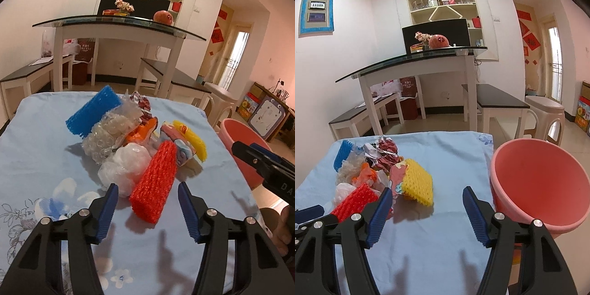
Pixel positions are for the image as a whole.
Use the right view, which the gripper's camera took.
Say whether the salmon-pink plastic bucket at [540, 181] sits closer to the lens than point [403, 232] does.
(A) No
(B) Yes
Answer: (A)
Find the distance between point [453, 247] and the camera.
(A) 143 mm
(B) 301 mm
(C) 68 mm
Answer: (A)
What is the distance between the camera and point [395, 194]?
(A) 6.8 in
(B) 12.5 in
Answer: (A)
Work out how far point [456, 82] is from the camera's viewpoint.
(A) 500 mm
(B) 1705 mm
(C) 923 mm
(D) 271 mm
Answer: (B)
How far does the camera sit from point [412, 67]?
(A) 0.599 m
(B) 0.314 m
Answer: (A)
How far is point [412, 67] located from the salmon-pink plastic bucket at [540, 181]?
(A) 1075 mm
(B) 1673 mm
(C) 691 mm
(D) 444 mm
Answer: (C)
